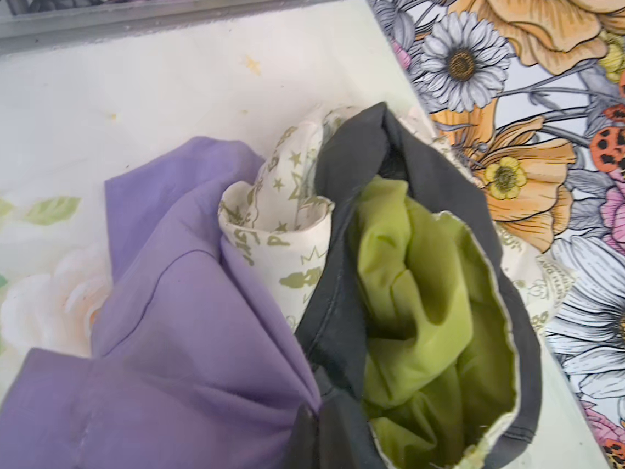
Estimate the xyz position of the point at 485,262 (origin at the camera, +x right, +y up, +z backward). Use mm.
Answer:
(121, -18, -255)

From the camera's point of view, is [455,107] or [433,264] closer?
[433,264]

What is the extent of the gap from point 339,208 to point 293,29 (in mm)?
254

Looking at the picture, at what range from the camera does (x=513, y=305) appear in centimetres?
40.7

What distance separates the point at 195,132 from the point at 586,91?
45.5 centimetres

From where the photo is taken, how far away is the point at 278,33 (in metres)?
0.398

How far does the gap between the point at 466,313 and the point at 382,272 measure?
57 mm

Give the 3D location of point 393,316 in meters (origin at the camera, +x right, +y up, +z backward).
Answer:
(0.052, -0.049, -0.239)

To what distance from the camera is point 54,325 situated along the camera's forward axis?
23.3cm

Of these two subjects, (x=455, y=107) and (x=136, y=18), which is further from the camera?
(x=455, y=107)

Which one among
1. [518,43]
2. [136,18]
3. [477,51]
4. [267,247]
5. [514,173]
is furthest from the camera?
[514,173]

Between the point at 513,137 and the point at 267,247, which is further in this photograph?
the point at 513,137

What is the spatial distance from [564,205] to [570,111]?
0.403 feet

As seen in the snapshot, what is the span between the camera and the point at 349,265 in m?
0.252

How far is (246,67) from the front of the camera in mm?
361

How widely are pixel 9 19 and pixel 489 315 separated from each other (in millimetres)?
418

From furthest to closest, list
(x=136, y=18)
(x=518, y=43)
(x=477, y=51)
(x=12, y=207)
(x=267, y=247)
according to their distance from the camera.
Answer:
(x=477, y=51), (x=518, y=43), (x=136, y=18), (x=12, y=207), (x=267, y=247)

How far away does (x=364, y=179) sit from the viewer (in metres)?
0.282

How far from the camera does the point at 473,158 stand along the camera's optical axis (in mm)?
560

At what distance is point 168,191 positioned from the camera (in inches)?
11.23

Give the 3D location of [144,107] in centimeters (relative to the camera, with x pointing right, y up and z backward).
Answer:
(-13.4, 9.6, -29.5)

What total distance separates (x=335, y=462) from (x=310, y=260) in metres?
0.146

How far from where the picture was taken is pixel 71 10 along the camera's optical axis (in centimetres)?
32.1
